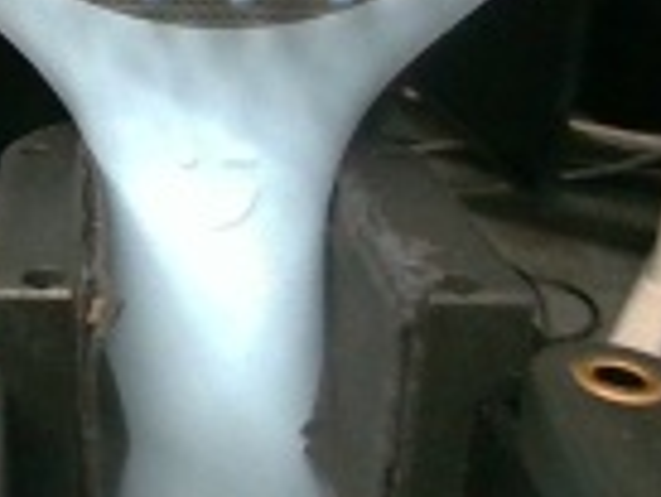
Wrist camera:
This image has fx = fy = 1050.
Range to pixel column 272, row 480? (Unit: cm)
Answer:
9.6cm
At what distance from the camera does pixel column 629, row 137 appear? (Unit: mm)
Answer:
2105mm
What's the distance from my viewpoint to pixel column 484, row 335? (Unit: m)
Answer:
0.078m
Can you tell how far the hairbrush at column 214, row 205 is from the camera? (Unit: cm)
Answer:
9.1cm
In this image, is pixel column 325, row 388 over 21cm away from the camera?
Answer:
No
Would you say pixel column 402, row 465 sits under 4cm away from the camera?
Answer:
No
